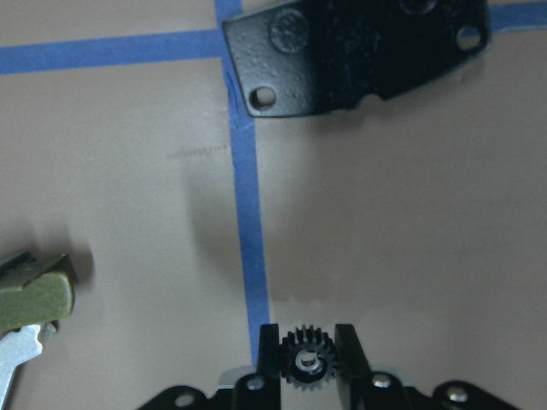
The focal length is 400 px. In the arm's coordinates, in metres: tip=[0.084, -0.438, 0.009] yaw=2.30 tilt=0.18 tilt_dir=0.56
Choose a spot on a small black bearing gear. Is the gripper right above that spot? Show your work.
Small black bearing gear: at (308, 350)
Spot straight below the gripper: (306, 348)
Gap right in the image ≈ 0.000 m
Gap up in the image ≈ 0.006 m
Image right, in the arm's axes = (cos(yaw), sin(yaw)) = (cos(2.30), sin(2.30)) = (-0.666, 0.746)
Image up, in the arm's axes = (-sin(yaw), cos(yaw)) = (-0.746, -0.666)
Move = gap right × image right + gap up × image up = 0.000 × (-0.666, 0.746) + 0.006 × (-0.746, -0.666) = (-0.004, -0.004) m
Goal = tip + move = (0.084, -0.438) + (-0.004, -0.004) = (0.080, -0.442) m
Distance to move = √((-0.004)² + (-0.004)²) = 0.006 m
Lined up (within 0.02 m)? 0.006 < 0.02, so yes
